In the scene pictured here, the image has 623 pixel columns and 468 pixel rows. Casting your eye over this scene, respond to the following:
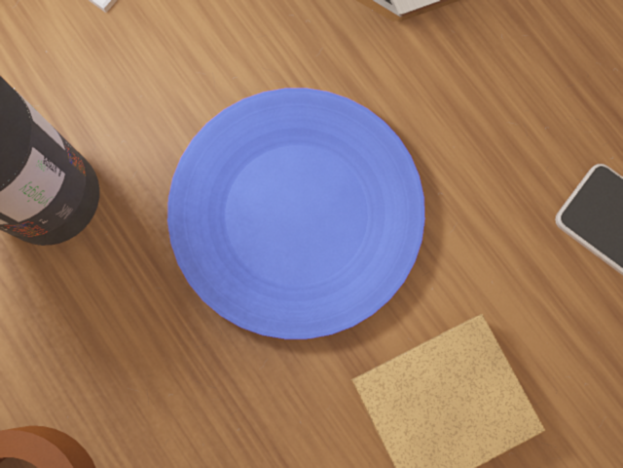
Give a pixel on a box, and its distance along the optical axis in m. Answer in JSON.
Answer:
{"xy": [448, 401], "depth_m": 0.552}

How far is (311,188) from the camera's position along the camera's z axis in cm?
61.1

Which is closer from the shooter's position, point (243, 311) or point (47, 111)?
point (243, 311)

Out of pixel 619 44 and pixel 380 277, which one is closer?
pixel 380 277

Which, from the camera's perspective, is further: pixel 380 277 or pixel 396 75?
pixel 396 75

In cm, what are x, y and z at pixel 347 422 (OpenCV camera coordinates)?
(2.9, 15.2, 57.7)

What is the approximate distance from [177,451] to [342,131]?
11.67 inches

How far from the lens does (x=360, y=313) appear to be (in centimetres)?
57.4

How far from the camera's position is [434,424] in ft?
1.800

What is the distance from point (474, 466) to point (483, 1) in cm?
40.3

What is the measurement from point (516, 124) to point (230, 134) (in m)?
0.250

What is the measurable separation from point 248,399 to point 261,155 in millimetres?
205

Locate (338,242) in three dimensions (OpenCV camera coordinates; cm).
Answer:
(2.3, 0.7, 60.2)

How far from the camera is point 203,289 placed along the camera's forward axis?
1.894ft

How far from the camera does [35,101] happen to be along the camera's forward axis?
0.629m

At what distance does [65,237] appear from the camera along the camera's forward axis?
59.6 cm

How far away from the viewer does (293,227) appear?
0.604m

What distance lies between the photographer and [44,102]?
629mm
